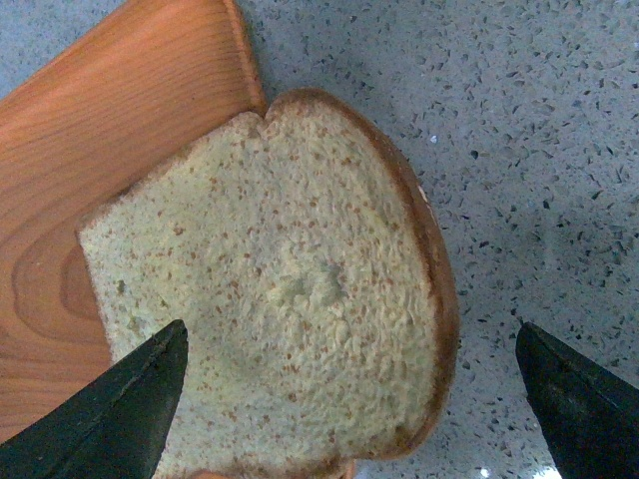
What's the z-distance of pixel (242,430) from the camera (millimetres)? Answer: 122 mm
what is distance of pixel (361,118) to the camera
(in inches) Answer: 4.0 in
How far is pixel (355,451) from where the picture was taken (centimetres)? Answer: 10.2 cm
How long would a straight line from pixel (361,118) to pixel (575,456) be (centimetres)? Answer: 8.9 cm
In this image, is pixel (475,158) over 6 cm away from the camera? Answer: Yes
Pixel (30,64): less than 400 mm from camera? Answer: Yes
